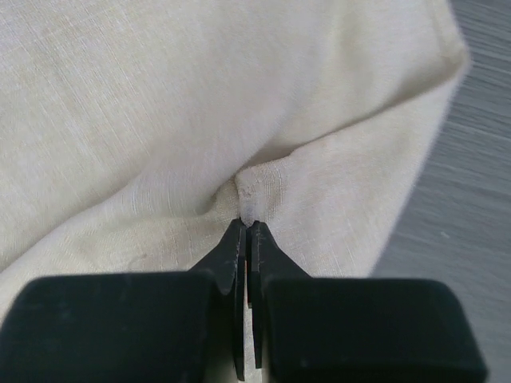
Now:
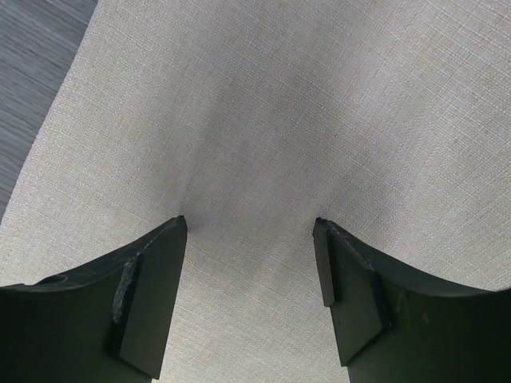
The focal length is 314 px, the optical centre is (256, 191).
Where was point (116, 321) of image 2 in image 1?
on the gripper
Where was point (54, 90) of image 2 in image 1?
out of view
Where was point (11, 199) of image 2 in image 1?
out of view
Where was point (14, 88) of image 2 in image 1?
out of view
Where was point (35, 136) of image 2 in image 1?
out of view
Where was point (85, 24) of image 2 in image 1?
out of view
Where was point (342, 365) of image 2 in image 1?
on the gripper
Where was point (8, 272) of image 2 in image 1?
out of view
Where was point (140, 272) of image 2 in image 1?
on the gripper
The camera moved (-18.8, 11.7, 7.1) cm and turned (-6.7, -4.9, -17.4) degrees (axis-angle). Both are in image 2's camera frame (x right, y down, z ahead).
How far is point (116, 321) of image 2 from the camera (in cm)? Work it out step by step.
Match in image 1: it moves with the camera, so can't triangulate
Depth by eye ≈ 7.9 cm
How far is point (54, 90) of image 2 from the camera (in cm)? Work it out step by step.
Match in image 1: out of view, so can't triangulate
Depth by eye ≈ 13.8 cm
